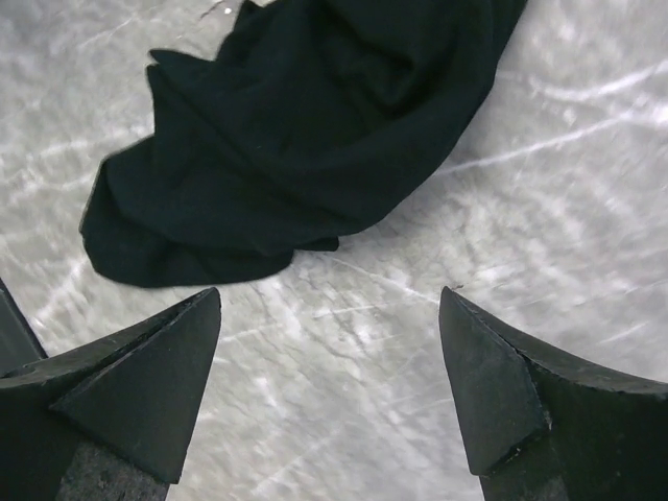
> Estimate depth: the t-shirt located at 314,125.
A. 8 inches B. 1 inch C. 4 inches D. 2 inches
A
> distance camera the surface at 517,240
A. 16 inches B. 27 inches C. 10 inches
C
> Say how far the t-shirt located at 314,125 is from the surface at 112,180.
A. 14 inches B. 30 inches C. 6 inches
C
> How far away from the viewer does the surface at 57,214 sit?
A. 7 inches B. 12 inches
B
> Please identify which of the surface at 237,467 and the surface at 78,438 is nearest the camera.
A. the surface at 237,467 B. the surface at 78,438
B
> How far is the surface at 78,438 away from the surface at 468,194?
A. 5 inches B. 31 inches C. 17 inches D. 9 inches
D
